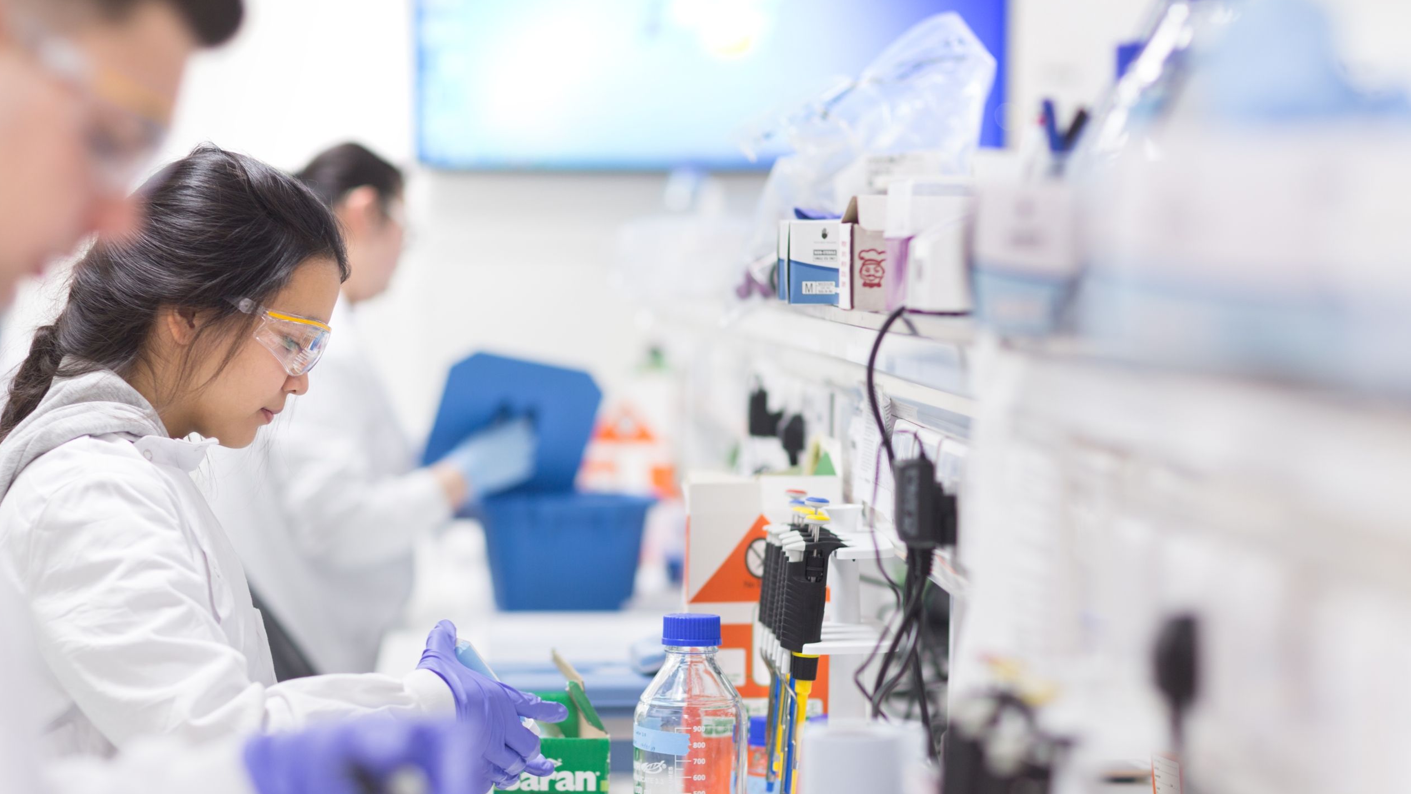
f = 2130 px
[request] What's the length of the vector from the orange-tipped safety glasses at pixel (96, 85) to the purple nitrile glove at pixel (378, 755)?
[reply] 1.3 feet.
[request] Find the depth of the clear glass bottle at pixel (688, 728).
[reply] 5.4 feet.
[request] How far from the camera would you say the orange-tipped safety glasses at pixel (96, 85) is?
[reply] 3.8 feet.
